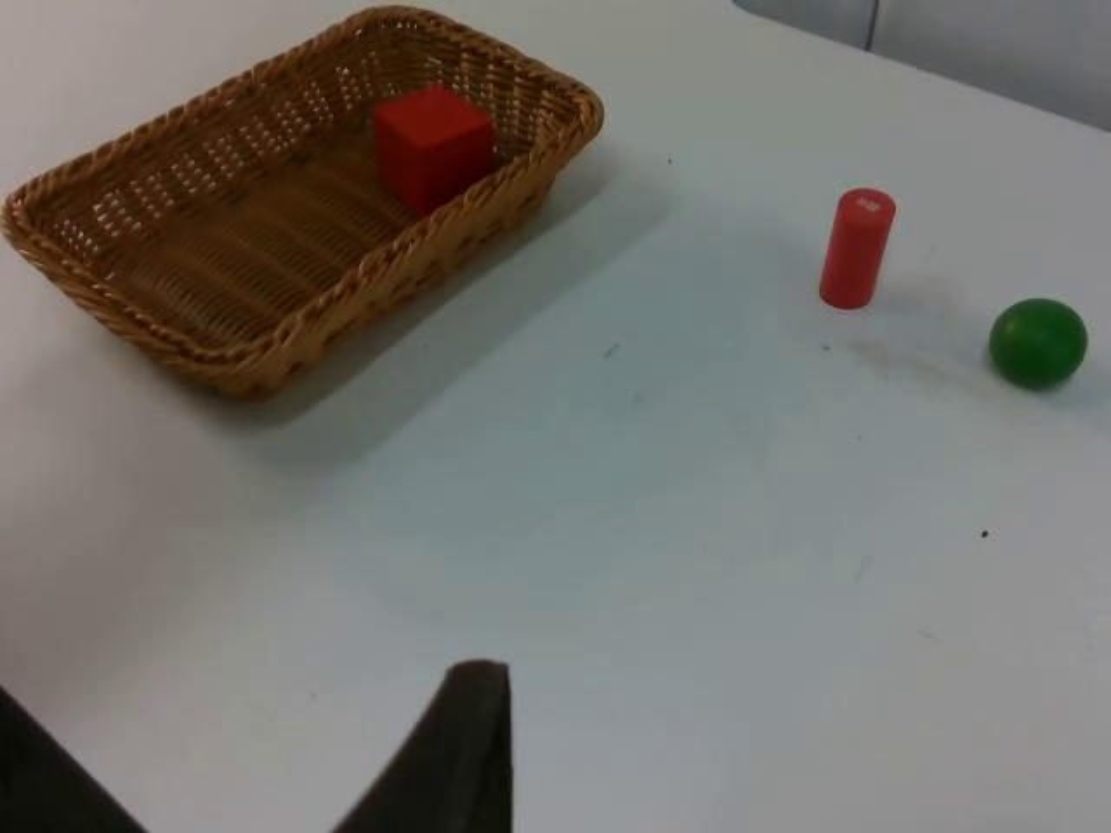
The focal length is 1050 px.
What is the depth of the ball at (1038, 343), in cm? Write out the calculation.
True size ≈ 4.3 cm
Opposite edges: (1006, 311), (1070, 375)
Size in the image = √((1070 − 1006)² + (375 − 311)²) = 91 px
Distance from the camera = focal length × true size / size in the image = 1050 × 4.3 / 91 = 49.6 cm
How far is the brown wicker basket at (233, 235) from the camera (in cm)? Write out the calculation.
True size ≈ 29.6 cm
Opposite edges: (93, 317), (563, 77)
Size in the image = √((563 − 93)² + (317 − 77)²) = 528 px
Distance from the camera = focal length × true size / size in the image = 1050 × 29.6 / 528 = 58.9 cm
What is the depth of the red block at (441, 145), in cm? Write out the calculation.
True size ≈ 7.2 cm
Opposite edges: (379, 167), (493, 128)
Size in the image = √((493 − 379)² + (167 − 128)²) = 120 px
Distance from the camera = focal length × true size / size in the image = 1050 × 7.2 / 120 = 63.0 cm
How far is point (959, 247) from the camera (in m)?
0.615
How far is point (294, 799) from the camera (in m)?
0.404
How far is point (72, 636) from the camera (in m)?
0.453
